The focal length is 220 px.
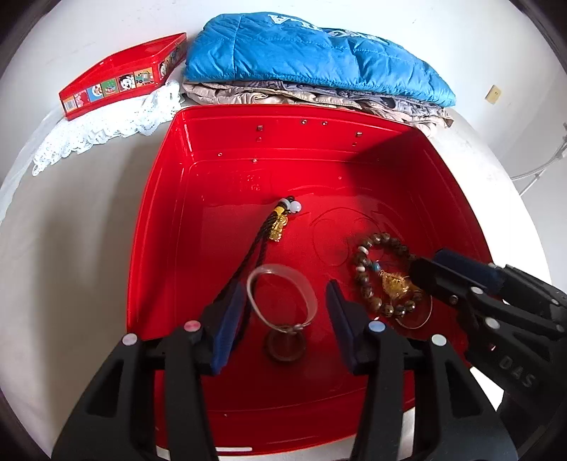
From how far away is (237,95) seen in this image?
252 mm

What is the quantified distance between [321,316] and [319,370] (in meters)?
0.041

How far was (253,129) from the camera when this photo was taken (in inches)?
7.22

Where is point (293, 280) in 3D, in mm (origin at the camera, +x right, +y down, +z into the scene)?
(7, 36, 163)

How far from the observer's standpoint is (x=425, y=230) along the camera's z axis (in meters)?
0.200

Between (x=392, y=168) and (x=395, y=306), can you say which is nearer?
(x=395, y=306)

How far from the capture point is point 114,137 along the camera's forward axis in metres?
0.217

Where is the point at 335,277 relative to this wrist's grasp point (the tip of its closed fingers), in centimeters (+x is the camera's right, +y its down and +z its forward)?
(4.1, 0.0, 3.8)

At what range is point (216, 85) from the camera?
0.831ft

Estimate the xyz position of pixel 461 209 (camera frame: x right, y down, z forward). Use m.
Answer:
(0.163, -0.022, 0.150)

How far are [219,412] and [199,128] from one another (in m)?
0.226

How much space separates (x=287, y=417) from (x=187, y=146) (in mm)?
234

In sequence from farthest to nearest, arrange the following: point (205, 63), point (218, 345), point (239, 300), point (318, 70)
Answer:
1. point (318, 70)
2. point (205, 63)
3. point (239, 300)
4. point (218, 345)

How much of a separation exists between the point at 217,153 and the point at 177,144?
52 millimetres

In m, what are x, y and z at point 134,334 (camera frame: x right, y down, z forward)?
(-0.062, 0.041, 0.066)

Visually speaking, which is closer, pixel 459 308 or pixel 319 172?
pixel 459 308

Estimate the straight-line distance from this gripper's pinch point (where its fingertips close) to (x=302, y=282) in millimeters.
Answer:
35

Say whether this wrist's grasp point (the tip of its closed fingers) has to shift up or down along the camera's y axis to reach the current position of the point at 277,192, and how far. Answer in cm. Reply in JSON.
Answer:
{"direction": "up", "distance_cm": 7.3}

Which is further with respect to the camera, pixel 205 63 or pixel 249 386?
pixel 205 63

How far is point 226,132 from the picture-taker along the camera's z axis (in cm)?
18.0

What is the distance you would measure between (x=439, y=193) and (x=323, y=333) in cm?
17.3

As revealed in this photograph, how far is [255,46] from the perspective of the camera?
20.7cm

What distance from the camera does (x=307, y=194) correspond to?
206 mm

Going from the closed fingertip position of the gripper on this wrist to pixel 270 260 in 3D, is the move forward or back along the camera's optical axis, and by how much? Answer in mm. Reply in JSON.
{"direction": "forward", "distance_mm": 38}

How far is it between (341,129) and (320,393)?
231mm

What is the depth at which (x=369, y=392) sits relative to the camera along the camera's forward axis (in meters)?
0.050

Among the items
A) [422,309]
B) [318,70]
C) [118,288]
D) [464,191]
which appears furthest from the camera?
[464,191]
